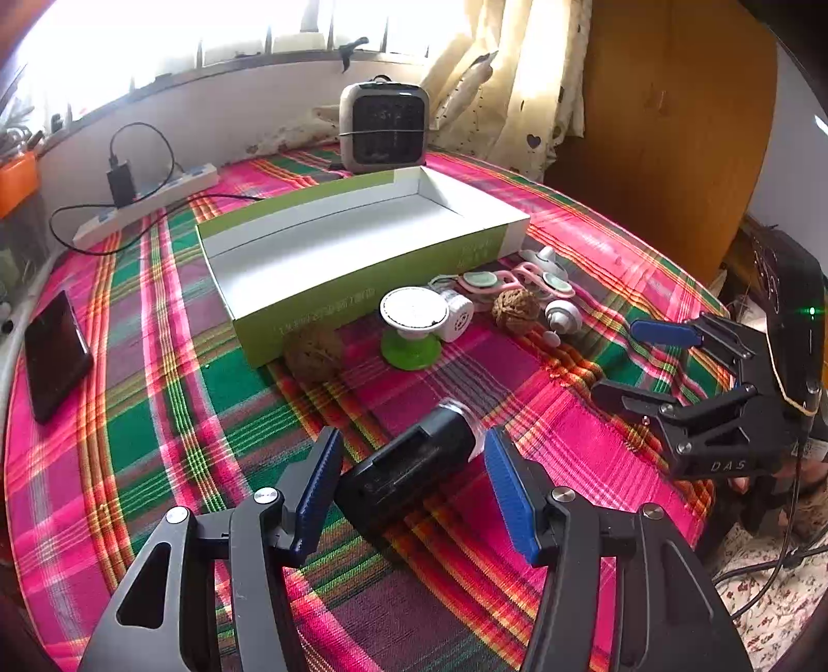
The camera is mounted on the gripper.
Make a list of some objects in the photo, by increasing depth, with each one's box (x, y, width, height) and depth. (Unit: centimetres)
white round plastic part: [438, 398, 47, 64], 13.1 cm
green and white stand: [380, 286, 70, 85], 15.1 cm
white round plastic part: [380, 286, 70, 54], 15.2 cm
white round plastic part: [436, 289, 39, 54], 16.8 cm
white round plastic part: [543, 300, 40, 47], 18.7 cm
white round plastic part: [519, 246, 49, 35], 22.4 cm
green cardboard box: [197, 167, 332, 200], 23.5 cm
gray portable heater: [339, 78, 90, 95], 32.9 cm

